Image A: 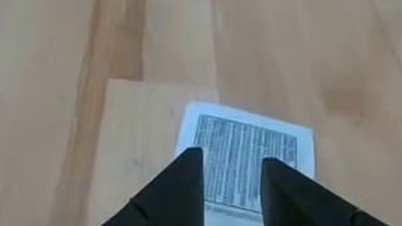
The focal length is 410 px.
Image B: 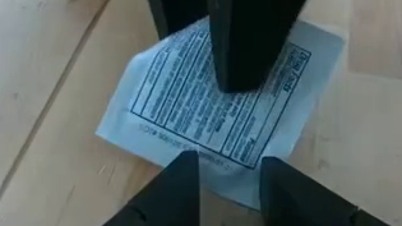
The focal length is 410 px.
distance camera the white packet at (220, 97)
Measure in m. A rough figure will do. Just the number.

0.11

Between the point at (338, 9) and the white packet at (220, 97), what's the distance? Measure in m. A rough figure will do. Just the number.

0.07

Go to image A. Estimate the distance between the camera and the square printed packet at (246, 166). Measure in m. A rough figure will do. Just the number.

0.14

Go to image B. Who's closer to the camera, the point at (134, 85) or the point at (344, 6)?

point at (134, 85)

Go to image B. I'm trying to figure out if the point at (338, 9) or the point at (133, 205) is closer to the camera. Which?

point at (133, 205)

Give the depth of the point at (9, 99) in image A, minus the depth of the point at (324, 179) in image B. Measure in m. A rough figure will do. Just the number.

0.03

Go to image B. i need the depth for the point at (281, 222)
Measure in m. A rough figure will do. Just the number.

0.09

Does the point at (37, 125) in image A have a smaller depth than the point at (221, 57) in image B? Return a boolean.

false

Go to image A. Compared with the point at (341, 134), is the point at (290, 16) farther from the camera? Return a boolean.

true

